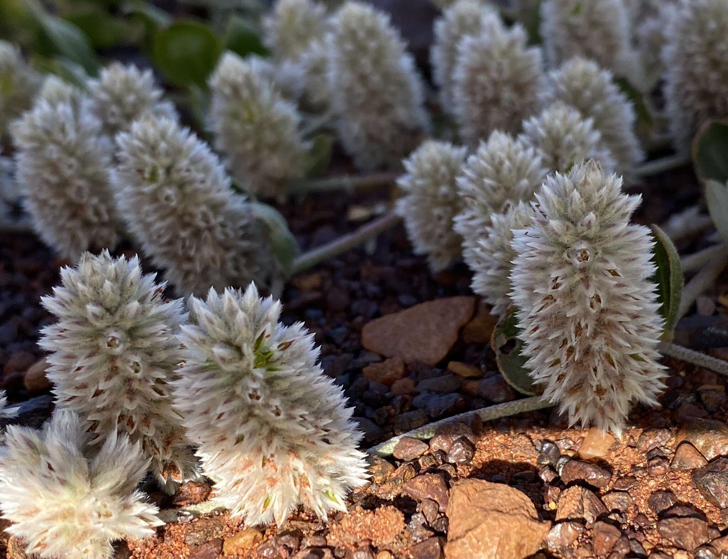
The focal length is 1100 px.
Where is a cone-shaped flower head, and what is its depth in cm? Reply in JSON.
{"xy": [587, 299], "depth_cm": 16.4}
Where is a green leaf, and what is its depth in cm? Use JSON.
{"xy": [668, 280], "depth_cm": 18.2}
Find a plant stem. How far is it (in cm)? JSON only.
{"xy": [482, 413], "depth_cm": 18.2}
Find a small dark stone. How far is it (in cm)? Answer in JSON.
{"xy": [584, 473], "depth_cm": 17.0}
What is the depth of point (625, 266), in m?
0.162
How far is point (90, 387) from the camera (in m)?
0.170
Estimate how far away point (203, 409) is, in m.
0.158
